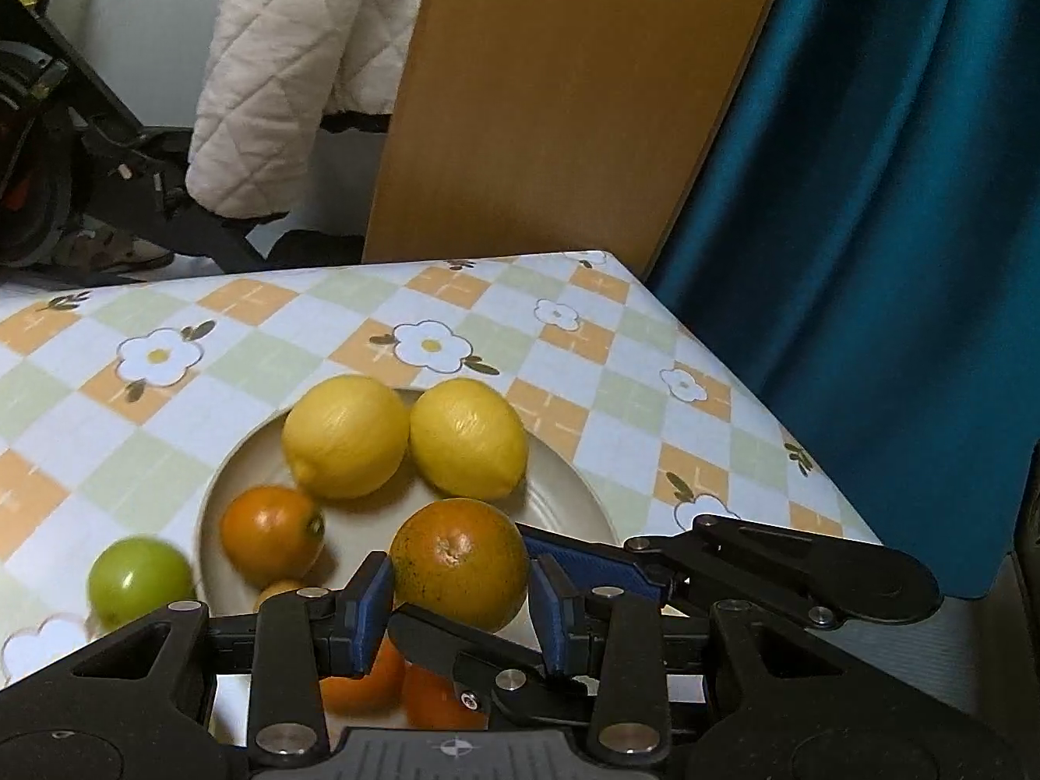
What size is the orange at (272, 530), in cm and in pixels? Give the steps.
True span: about 3.8 cm
Edges: (262, 486), (284, 578)
Span in pixels = sqrt((284 - 262)^2 + (578 - 486)^2) = 95 px
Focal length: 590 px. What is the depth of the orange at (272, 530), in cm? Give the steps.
Depth = focal length * true span / span in pixels = 590 * 3.8 / 95 = 23.6 cm
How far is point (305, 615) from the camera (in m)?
0.099
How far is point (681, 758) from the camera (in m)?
0.057
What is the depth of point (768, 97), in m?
0.441
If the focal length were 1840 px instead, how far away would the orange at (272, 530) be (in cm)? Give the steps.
Depth = focal length * true span / span in pixels = 1840 * 3.8 / 95 = 73.6 cm
